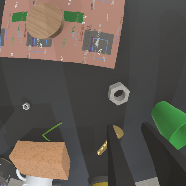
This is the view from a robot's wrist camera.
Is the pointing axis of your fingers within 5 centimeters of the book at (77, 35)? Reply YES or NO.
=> NO
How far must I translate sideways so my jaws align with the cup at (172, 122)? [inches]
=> right 3.8 inches
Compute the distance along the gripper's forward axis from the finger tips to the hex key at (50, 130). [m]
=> 0.101 meters
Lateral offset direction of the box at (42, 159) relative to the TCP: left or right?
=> left
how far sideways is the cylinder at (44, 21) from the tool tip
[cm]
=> left 8.8 centimeters
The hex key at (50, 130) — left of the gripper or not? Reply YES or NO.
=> YES
